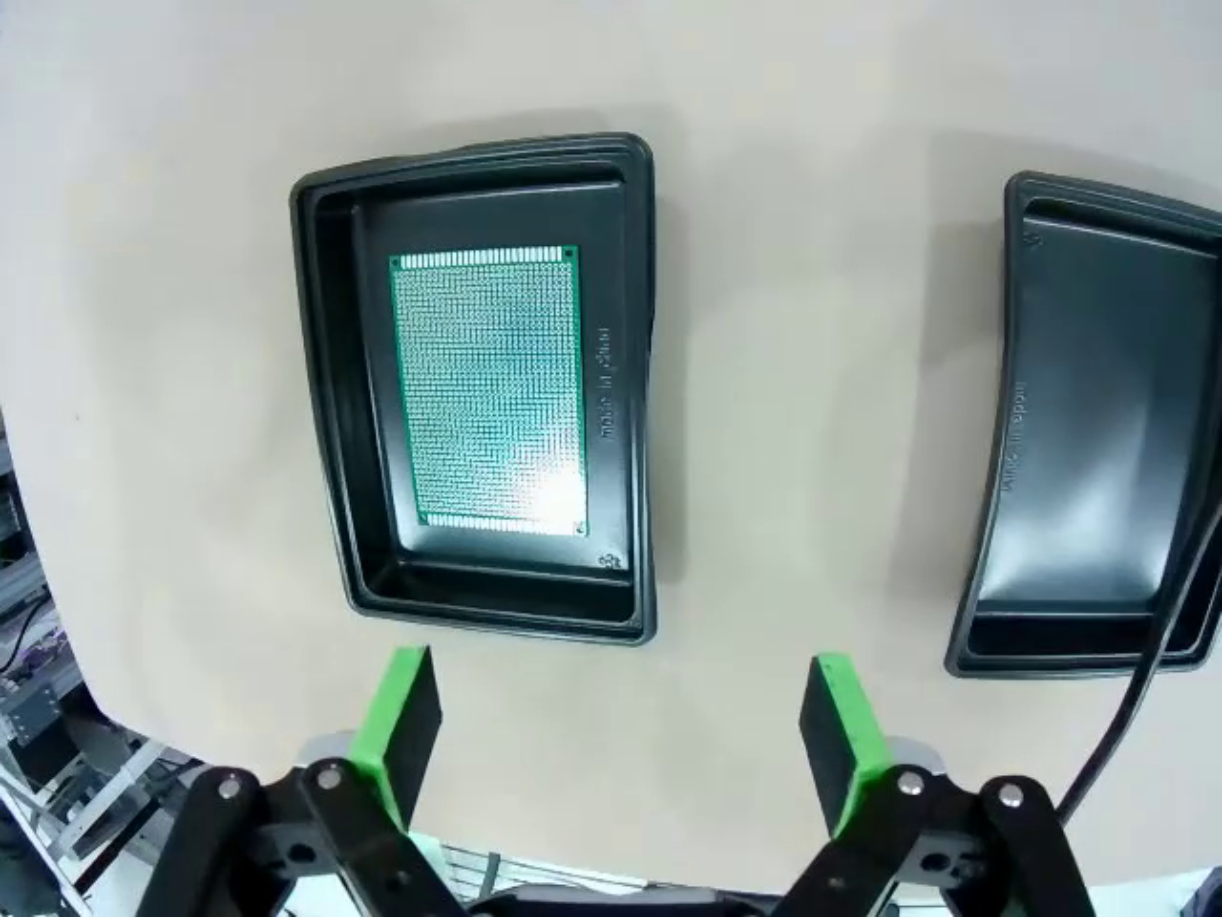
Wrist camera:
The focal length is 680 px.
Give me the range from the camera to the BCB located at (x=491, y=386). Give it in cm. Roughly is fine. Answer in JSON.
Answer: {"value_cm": 27}
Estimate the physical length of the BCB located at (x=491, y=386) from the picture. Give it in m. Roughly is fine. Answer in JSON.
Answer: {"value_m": 0.12}
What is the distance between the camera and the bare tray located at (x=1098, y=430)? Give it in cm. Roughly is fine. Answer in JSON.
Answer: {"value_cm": 23}
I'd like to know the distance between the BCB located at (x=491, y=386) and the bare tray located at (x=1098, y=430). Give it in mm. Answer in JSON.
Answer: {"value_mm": 250}
